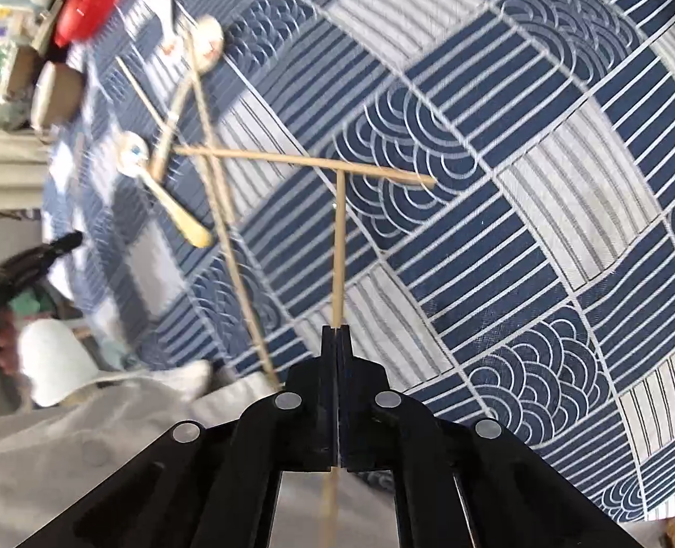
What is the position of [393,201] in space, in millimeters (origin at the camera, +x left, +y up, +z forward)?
(-29, 37, 163)

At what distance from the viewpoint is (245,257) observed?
209 mm

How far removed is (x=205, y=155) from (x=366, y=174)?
0.125 metres

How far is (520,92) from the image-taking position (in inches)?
4.86

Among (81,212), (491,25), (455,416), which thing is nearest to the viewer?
(491,25)

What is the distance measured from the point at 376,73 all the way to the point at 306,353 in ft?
0.566

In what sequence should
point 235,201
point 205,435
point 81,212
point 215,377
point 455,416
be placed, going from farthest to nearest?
point 81,212 → point 215,377 → point 235,201 → point 455,416 → point 205,435

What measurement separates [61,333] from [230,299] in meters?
1.069

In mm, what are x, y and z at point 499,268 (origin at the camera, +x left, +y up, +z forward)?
(-79, 2, 146)

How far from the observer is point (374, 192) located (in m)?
0.166

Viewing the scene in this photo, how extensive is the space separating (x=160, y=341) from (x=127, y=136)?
20.7 centimetres

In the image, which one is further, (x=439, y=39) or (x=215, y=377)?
(x=215, y=377)

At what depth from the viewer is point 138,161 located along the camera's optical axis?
9.82 inches

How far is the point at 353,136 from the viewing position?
0.165 meters

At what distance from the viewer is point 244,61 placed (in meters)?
0.186

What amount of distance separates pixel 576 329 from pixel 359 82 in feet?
0.578

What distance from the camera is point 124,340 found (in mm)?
314

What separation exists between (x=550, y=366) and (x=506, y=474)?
12.2 centimetres

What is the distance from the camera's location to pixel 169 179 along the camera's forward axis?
0.766ft

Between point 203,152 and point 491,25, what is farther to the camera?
point 203,152

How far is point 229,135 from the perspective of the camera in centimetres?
20.0

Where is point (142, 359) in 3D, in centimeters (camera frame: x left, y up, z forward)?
(21.0, -9.7, 30.0)

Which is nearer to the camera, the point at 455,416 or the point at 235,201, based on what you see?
the point at 455,416
